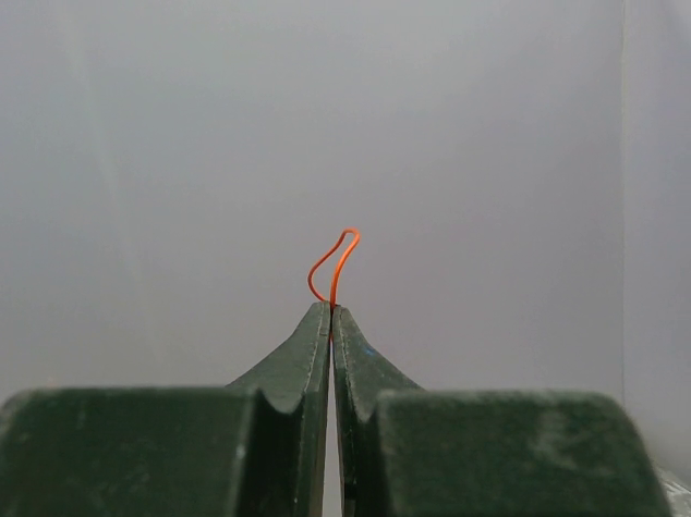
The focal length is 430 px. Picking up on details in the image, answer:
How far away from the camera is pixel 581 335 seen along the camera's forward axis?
80.4cm

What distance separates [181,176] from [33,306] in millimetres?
234

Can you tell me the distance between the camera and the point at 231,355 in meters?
0.58

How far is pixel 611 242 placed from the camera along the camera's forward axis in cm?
78.2

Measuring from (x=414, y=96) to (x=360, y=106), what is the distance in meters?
0.08

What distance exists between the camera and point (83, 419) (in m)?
0.03

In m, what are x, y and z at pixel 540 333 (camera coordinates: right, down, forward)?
(0.349, 0.135, 0.769)

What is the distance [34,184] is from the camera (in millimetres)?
474

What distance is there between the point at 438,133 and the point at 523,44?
0.624 ft

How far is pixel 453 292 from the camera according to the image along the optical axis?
688 mm

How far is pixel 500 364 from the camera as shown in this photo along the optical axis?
750 millimetres

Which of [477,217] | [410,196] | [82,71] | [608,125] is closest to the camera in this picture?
[82,71]

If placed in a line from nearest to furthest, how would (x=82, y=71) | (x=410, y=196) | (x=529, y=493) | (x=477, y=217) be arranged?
(x=529, y=493) → (x=82, y=71) → (x=410, y=196) → (x=477, y=217)

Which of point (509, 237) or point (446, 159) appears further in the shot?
point (509, 237)

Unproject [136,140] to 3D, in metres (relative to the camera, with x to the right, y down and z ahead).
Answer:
(-0.247, -0.139, 0.499)

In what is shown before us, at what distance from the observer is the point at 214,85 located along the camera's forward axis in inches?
20.28

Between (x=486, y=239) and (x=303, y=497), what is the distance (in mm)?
669

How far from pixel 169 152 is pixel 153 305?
7.59 inches

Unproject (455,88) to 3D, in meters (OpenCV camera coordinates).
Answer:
(0.157, -0.244, 0.616)

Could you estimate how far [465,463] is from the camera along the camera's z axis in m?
0.03

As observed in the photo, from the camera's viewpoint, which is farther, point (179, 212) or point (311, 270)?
point (311, 270)

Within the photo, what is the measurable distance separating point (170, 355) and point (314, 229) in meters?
0.26

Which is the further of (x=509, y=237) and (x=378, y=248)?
(x=509, y=237)
